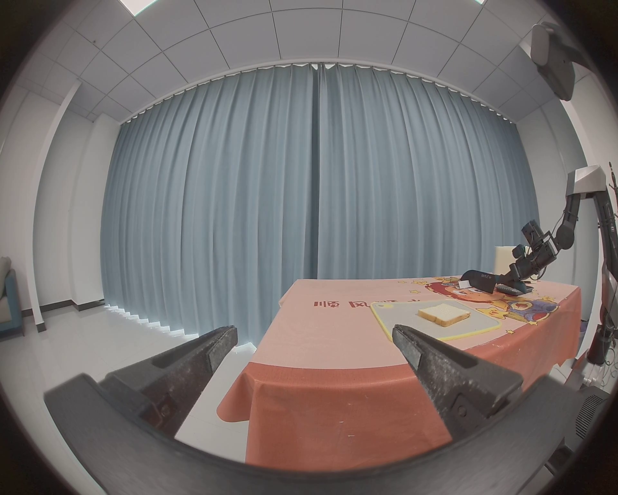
**Estimate the camera's range to the point at [317, 98].**
About 124 centimetres

**In this image, which is closer: the point at [329, 332] or the point at [277, 260]?**
The point at [329, 332]

**What depth would a depth sensor at the camera report for the point at [223, 281]?**
About 129 centimetres

**Ranking the point at [338, 308] and the point at [201, 214] by distance from the camera, which comes out farther?**
The point at [201, 214]

